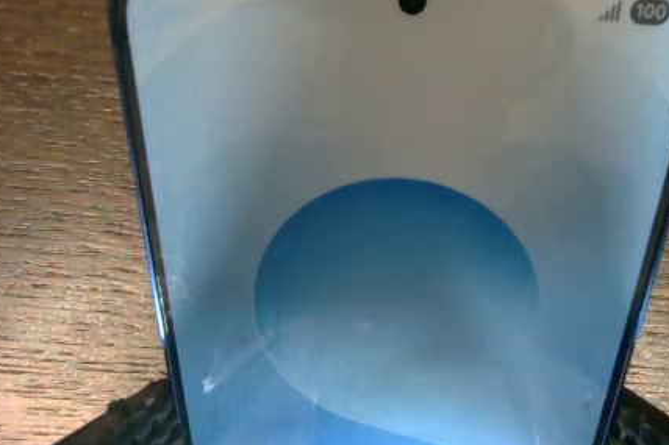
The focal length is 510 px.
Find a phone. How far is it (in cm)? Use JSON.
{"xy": [413, 114], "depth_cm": 6.6}
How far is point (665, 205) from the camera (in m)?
0.072
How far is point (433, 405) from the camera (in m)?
0.085
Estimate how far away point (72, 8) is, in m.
0.072
